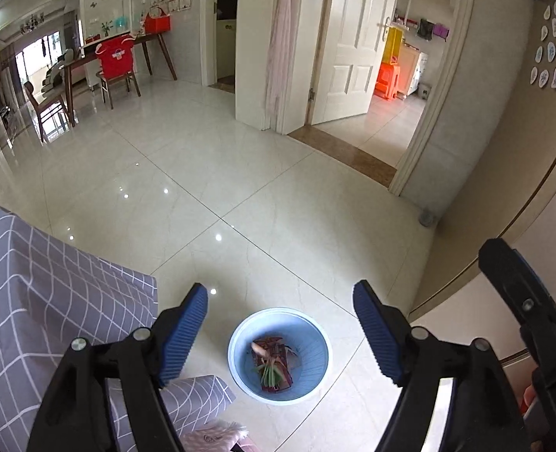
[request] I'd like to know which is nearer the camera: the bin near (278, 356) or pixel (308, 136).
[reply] Looks like the bin near (278, 356).
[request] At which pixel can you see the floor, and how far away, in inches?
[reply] (208, 182), 47.4 inches
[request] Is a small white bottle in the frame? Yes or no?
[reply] no
